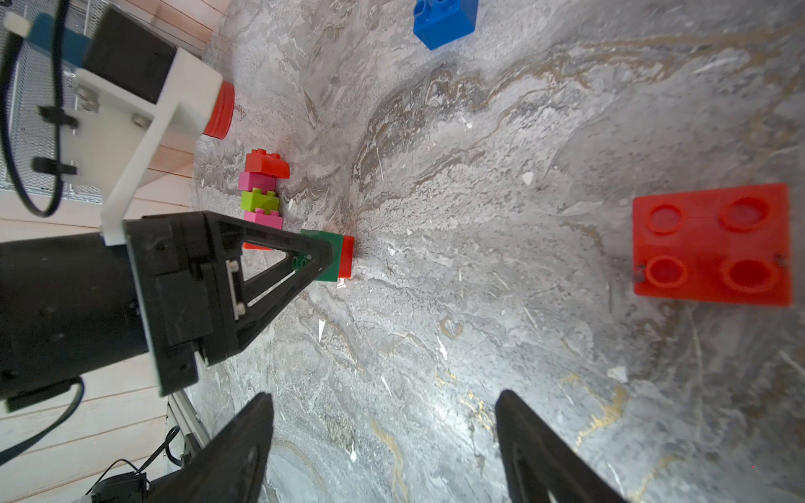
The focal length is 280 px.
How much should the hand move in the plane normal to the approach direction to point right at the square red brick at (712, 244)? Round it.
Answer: 10 centimeters right; 5 centimeters up
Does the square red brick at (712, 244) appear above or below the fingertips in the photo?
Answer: above
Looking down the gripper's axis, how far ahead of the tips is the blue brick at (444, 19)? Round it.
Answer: 14 centimeters
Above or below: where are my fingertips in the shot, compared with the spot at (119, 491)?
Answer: above
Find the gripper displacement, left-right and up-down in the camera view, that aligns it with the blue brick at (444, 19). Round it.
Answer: 3 centimeters right; 13 centimeters up
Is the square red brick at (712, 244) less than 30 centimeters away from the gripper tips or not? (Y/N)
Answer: Y
